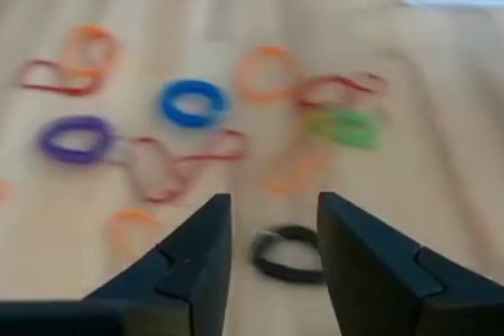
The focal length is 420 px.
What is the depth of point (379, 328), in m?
0.072
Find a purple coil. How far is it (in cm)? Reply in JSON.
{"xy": [93, 124], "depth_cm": 32.5}
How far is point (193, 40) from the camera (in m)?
0.398
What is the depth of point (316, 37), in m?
0.407
